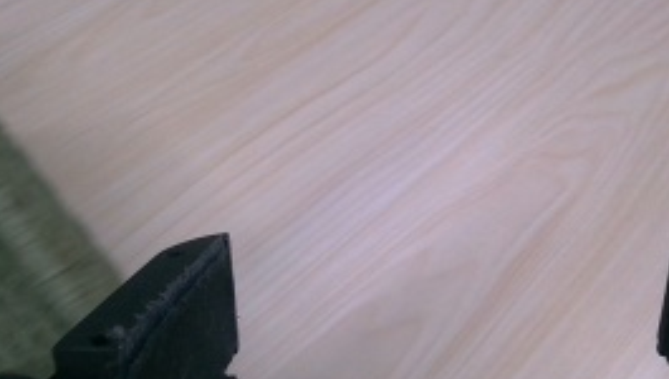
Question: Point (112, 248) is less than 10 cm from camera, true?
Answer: No.

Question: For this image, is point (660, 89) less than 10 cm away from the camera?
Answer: No.

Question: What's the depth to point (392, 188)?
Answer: 29.1 cm.

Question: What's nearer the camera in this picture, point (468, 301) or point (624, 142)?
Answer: Point (468, 301).

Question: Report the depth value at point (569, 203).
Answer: 28.5 cm.

